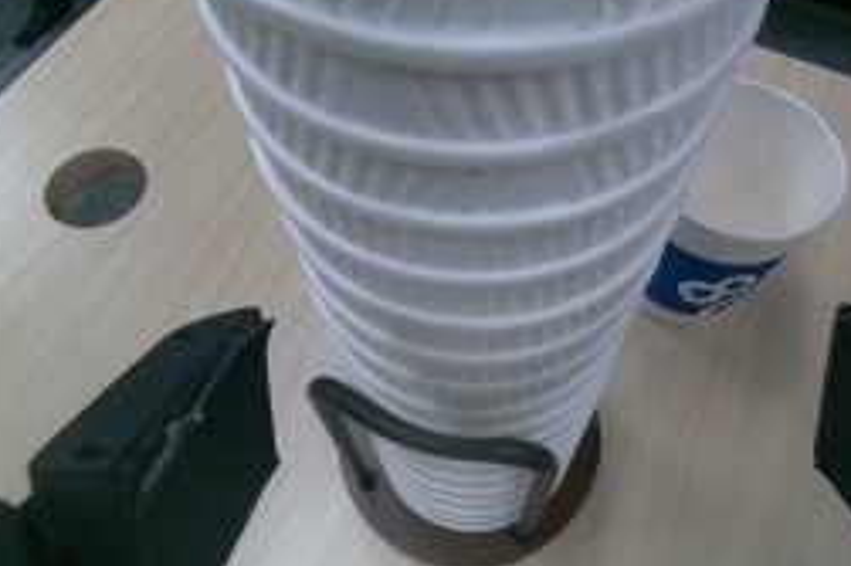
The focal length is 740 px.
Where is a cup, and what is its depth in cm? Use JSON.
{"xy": [771, 177], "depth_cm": 30.9}
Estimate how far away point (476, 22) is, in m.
0.076
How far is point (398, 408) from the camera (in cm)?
17.6
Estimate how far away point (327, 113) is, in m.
0.090
